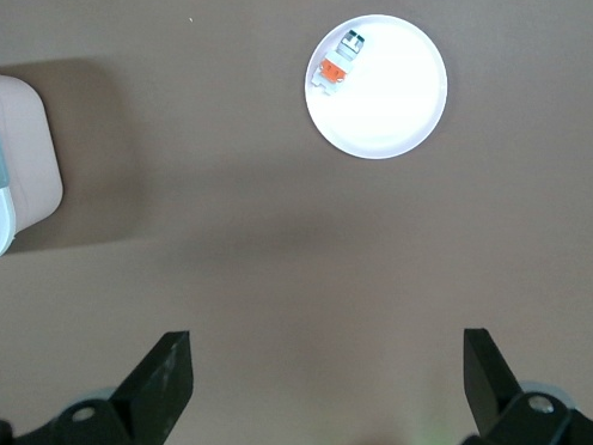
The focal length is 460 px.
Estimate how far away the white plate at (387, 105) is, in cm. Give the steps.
Physical span ≈ 18.3 cm
Edges: (376, 16), (376, 158)
Span in the image = 158 − 16 = 142 px
Depth = focal length × physical span ÷ span in the image = 460 × 18.3 ÷ 142 = 59.3 cm
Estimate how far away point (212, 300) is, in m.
0.672
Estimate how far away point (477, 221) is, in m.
0.644
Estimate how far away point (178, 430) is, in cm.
71.0
